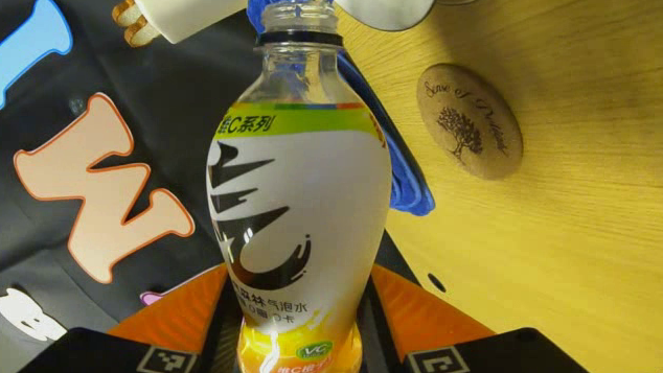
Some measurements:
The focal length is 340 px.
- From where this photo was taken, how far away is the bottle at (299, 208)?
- Maybe 8.3 cm.
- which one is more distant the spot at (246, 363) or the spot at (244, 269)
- the spot at (246, 363)
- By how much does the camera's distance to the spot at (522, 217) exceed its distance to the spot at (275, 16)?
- The spot at (522, 217) is 13.8 cm farther back.
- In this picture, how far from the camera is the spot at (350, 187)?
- That's 8.7 cm.
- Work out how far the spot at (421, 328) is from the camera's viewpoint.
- The camera is 9.2 cm from the spot at (421, 328).
